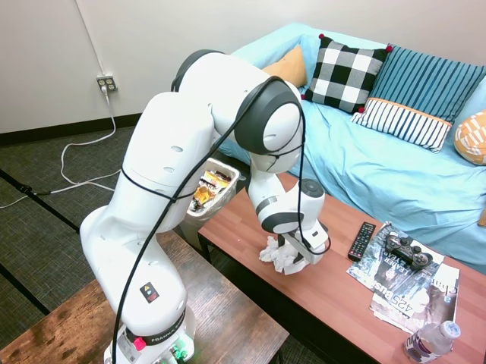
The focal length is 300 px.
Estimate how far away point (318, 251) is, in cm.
82.8
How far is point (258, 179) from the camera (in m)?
0.763
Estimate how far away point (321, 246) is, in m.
0.833
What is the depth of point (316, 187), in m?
0.738
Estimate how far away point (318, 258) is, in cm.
85.2
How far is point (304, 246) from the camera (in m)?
0.866
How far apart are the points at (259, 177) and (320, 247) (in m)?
0.273
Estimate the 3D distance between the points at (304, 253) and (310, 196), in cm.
23.4
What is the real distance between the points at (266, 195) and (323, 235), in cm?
21.2
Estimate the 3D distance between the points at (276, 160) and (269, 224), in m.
0.230
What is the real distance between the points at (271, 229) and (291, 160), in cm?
24.3
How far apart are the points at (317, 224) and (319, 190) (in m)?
0.143
